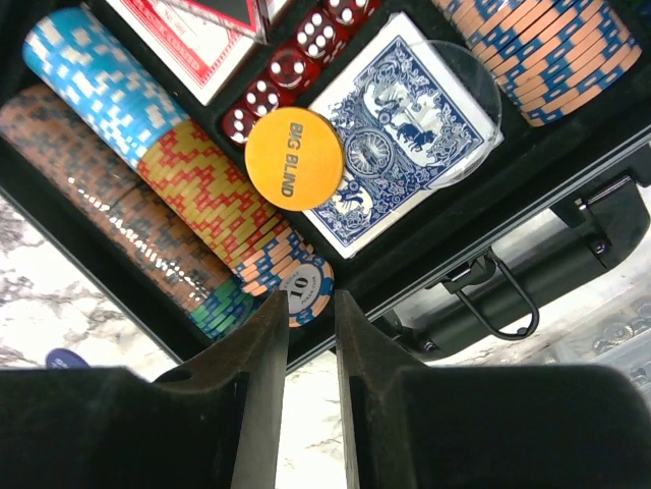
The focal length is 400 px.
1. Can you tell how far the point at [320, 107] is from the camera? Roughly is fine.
7 inches
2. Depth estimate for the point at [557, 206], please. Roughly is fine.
6 inches
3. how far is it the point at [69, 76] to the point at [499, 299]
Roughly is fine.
9 inches
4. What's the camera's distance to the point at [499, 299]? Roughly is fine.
8 inches
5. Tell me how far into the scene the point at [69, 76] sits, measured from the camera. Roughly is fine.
7 inches
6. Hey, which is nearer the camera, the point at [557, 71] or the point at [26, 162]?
the point at [557, 71]
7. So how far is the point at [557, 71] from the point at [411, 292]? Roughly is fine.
4 inches
